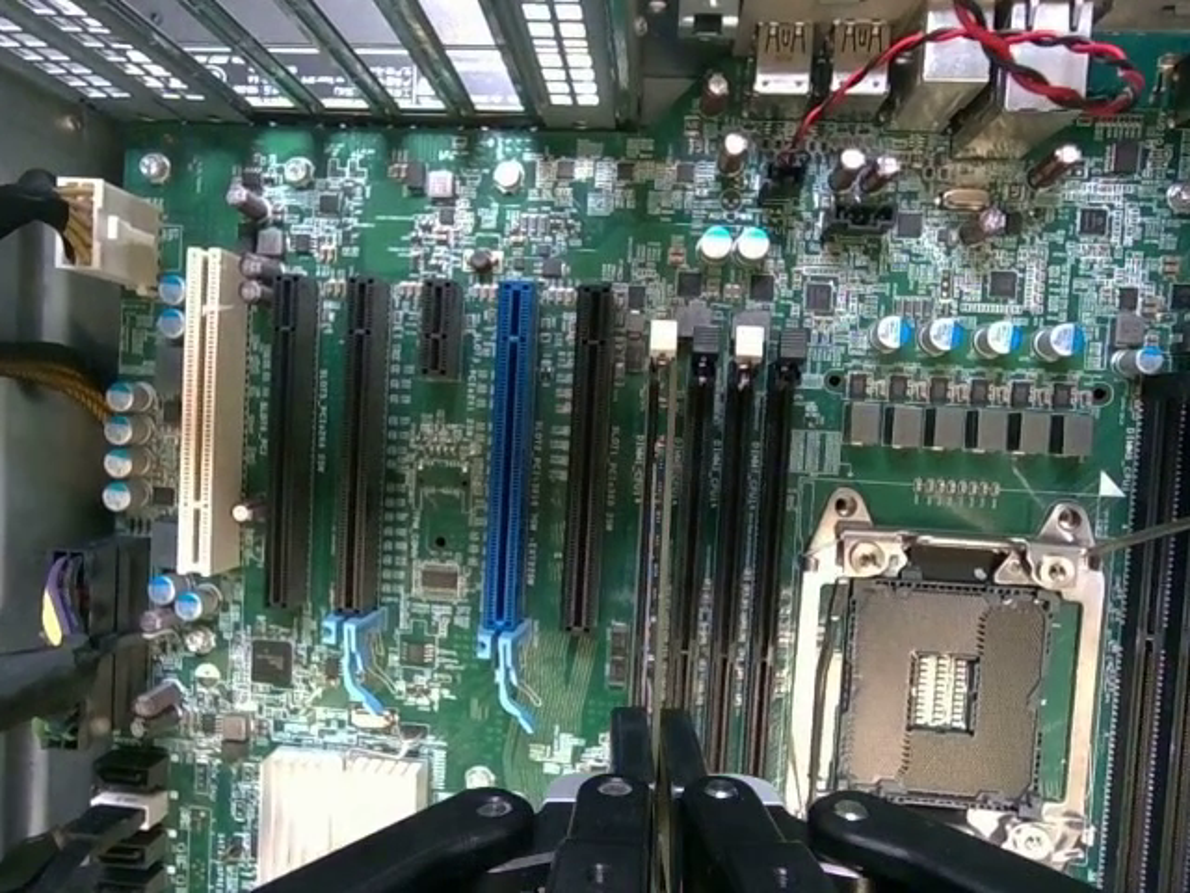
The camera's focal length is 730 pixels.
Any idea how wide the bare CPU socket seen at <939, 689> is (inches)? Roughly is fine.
around 2 in
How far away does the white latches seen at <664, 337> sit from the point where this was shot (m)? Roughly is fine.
around 0.18 m
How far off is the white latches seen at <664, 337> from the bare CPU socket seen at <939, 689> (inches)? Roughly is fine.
around 5 in
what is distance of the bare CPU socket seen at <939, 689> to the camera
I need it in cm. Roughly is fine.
around 19 cm
